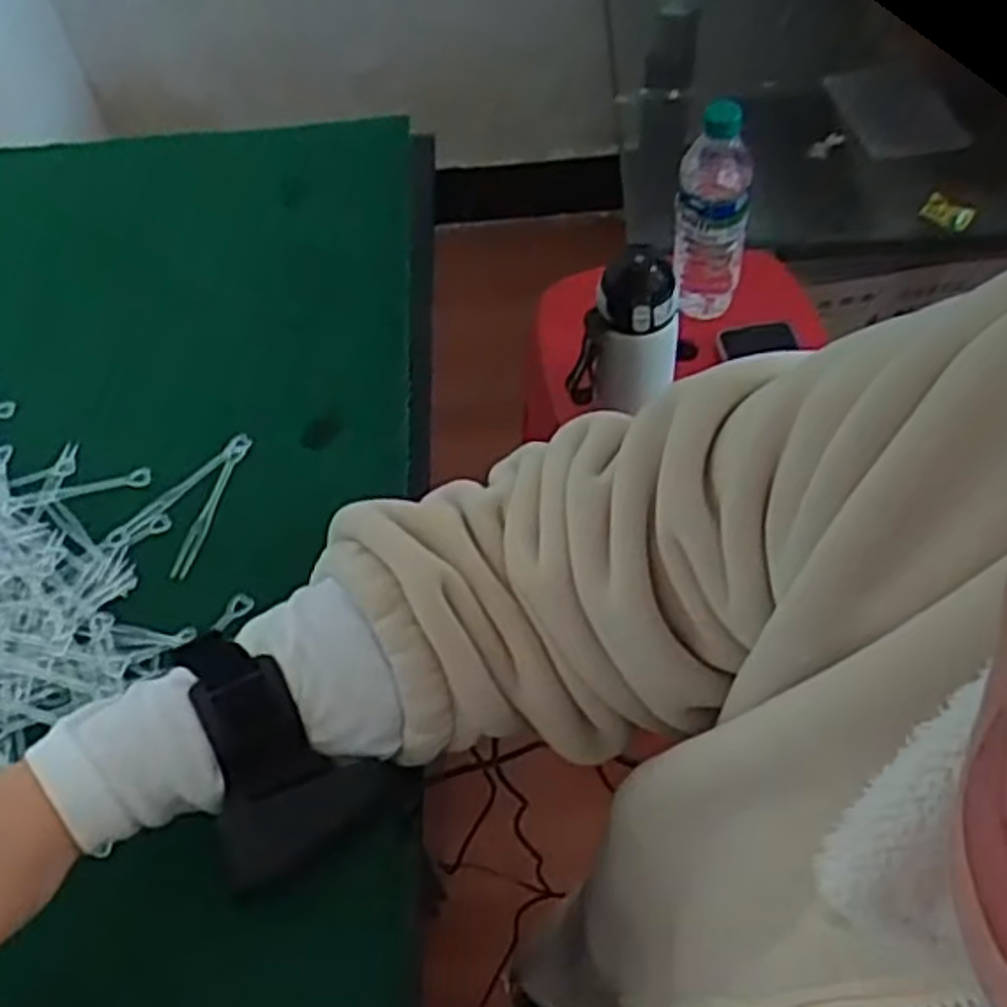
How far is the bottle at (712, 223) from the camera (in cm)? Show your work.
Endpoints: (723, 99), (700, 320)
Actual size ~ 20.9 cm
Size in pixels = sqrt((723 - 700)**2 + (320 - 99)**2) = 222 px
Focal length ~ 990 px
Depth = focal length * actual size / size in pixels = 990 * 20.9 / 222 = 93.2 cm
